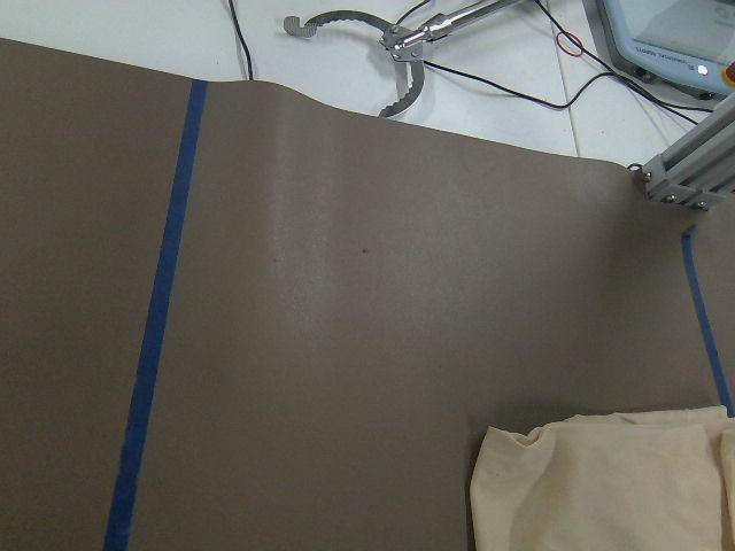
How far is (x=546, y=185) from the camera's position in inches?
16.79

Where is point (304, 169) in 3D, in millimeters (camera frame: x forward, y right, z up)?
(366, -43, 75)

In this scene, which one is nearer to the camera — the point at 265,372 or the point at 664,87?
the point at 265,372

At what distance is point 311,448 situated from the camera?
29.1 cm

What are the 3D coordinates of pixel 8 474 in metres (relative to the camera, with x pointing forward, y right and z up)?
(0.246, -0.167, -0.091)

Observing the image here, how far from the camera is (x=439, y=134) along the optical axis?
416 mm

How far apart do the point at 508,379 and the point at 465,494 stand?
0.078 meters

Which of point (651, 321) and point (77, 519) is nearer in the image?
point (77, 519)

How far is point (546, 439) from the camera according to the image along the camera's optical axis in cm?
31.8

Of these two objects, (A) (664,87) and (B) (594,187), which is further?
(A) (664,87)

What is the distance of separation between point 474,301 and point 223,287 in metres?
0.165

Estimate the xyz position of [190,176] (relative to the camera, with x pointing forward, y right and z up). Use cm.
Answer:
(33.7, -11.2, 6.5)

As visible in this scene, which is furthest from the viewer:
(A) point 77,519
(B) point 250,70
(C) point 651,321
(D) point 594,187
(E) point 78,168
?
(B) point 250,70

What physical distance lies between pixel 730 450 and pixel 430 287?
0.232m

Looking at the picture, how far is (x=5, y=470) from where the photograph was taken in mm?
246

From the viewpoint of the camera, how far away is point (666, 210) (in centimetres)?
45.4

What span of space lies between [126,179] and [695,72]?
0.718 meters

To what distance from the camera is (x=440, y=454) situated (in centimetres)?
31.2

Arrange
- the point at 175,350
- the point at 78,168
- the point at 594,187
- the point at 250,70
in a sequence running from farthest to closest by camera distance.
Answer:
the point at 250,70, the point at 594,187, the point at 78,168, the point at 175,350

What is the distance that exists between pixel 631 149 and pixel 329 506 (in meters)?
0.567

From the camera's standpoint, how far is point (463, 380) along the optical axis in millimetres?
336

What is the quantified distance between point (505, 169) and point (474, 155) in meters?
0.027

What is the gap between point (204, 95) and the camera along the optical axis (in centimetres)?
36.5
